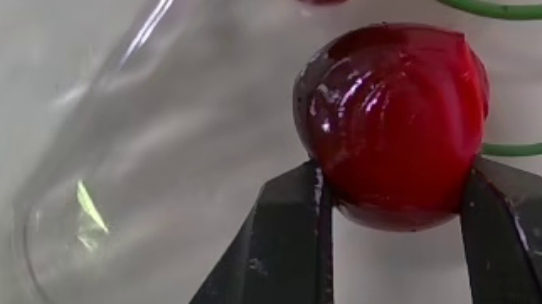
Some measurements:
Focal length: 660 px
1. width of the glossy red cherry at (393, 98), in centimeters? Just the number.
2.6
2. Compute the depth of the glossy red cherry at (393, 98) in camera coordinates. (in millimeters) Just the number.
86
